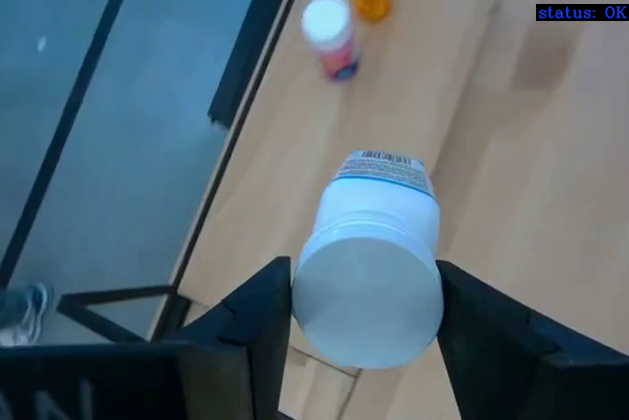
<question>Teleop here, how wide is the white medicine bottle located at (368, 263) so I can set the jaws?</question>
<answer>The breadth of the white medicine bottle located at (368, 263) is about 1.3 inches.</answer>
